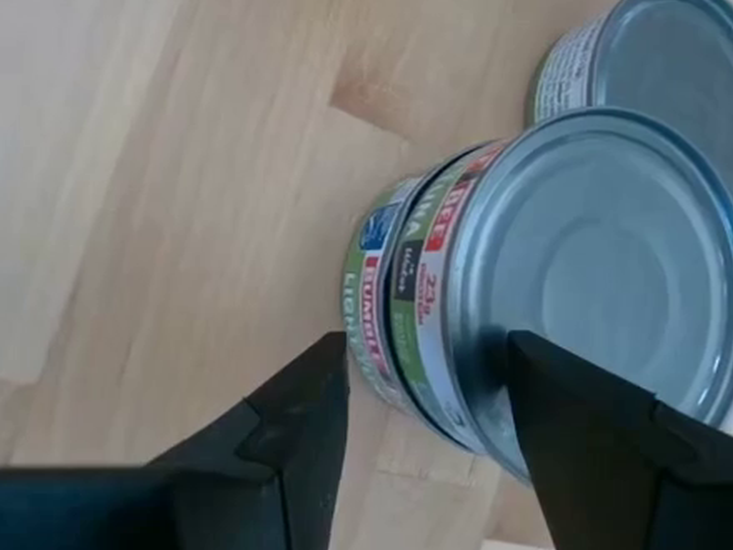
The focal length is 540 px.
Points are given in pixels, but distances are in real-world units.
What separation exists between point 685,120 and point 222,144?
0.474 ft

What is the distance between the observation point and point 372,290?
5.25 inches

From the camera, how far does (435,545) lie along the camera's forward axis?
0.170 metres

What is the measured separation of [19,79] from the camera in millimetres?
126

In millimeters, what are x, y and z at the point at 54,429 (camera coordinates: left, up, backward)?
(75, -37, -130)

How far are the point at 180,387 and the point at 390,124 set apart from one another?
0.096 m

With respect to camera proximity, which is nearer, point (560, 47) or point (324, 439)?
point (324, 439)

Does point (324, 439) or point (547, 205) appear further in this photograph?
point (547, 205)

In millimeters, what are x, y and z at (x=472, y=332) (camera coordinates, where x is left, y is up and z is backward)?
(-20, -11, -104)

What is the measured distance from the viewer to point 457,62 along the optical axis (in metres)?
0.172

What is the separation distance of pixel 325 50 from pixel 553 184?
0.082 meters

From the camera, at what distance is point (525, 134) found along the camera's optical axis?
0.106 meters

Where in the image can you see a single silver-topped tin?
(665, 74)

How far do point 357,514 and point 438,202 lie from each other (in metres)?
0.098

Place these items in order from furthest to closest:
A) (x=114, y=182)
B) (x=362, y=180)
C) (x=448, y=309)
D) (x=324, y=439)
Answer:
(x=362, y=180) > (x=114, y=182) > (x=448, y=309) > (x=324, y=439)

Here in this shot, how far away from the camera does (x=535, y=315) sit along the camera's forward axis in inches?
4.27

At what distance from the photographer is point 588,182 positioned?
0.112 meters

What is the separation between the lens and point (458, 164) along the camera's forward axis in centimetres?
12.6
